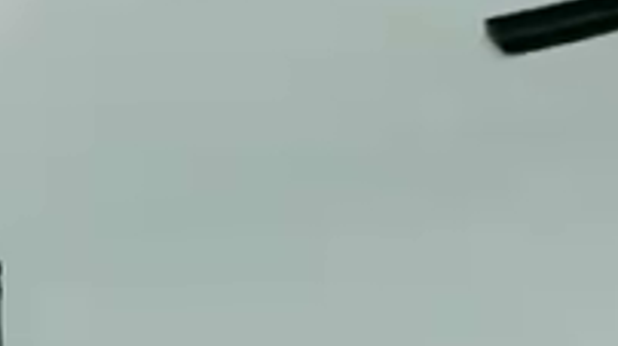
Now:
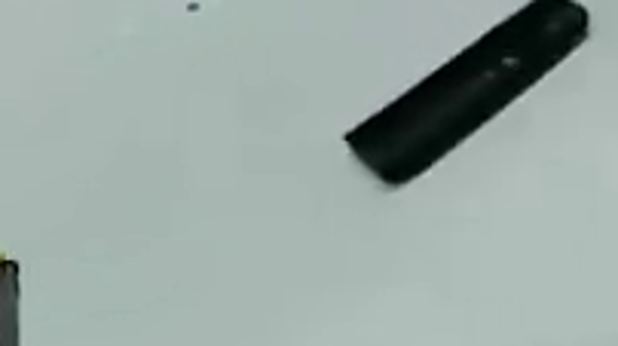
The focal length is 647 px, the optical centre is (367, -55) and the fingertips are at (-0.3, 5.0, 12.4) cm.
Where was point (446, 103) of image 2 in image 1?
[565, 20]
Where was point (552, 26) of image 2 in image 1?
out of view
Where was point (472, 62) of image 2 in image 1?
[592, 3]
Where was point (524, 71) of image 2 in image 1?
out of view
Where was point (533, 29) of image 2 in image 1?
out of view
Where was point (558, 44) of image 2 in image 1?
out of view
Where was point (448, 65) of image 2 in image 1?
[573, 1]
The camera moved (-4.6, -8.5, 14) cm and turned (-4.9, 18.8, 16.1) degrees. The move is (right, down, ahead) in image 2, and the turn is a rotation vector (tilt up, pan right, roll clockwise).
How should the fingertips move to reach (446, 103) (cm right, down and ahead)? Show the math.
In image 1: (565, 20)
Lens distortion: small
Without the rotation = (565, 20) rotated by (4.9, -18.8, -16.1) degrees = (354, -64)
Shift in y = -64 - 103 = -167 px
Pixels from centre = -64 - (-55) = -9 px
Depth = (focal length × move down - pixels from centre × move ahead) / shift = (647 × (-8.5) - (-9) × 14) / (-167) = (-5499.5 - (-126)) / (-167) = -5373.5 / (-167) = 32.2 cm
Right of the camera ≈ 4.1 cm
Down from the camera ≈ 8.1 cm
From the fingertips = (right, down, depth) - fingertips = (4.1, 8.1, 32.2) - (-0.3, 5.0, 12.4) = (4.4, 3.1, 19.8) cm
Would the fingertips close on that exact spot? no
